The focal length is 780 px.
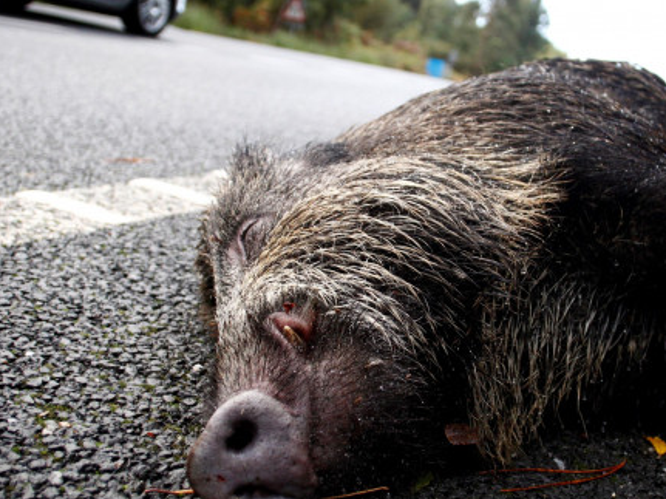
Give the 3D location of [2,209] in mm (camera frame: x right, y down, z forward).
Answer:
(-1158, -140, 2865)

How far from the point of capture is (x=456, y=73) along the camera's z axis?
4057cm

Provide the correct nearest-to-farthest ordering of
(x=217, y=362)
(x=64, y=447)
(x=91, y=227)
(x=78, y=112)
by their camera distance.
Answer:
(x=64, y=447), (x=217, y=362), (x=91, y=227), (x=78, y=112)

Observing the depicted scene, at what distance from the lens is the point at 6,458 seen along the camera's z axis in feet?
5.04

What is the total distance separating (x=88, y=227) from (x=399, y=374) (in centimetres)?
156

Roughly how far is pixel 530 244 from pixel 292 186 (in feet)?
2.70

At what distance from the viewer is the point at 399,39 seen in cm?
6136

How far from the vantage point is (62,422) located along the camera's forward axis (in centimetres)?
169

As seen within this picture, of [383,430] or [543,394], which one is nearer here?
[383,430]

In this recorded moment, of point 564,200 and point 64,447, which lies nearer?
point 64,447

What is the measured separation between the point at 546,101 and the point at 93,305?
1.68 meters

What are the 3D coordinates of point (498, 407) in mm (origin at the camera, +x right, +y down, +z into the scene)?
(440, 417, 2027)

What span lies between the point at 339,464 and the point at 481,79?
1.98 meters

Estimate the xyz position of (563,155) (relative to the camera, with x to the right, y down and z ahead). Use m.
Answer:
(0.74, -0.30, 2.44)

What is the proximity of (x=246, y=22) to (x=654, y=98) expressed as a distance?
29618 mm

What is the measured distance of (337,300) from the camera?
74.3 inches

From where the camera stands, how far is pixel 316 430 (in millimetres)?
1631

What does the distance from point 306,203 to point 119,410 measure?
33.2 inches

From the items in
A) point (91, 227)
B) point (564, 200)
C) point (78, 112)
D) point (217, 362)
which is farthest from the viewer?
point (78, 112)

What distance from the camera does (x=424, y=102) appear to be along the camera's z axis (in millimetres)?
3117

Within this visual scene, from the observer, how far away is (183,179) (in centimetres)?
391

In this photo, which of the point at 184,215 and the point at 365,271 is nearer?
the point at 365,271

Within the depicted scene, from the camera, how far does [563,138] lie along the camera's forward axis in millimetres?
2530
